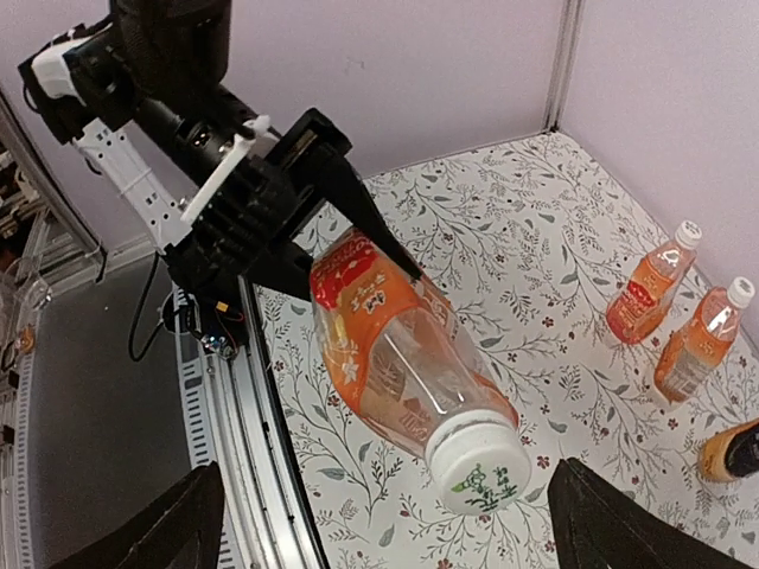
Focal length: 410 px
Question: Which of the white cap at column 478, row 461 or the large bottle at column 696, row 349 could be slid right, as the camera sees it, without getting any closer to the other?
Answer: the large bottle

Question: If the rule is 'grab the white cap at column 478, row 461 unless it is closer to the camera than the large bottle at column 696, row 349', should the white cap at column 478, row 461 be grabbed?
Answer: no

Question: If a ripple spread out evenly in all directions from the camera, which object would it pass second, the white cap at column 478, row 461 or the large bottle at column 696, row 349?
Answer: the large bottle

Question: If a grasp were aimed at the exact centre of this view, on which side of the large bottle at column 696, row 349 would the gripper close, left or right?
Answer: left

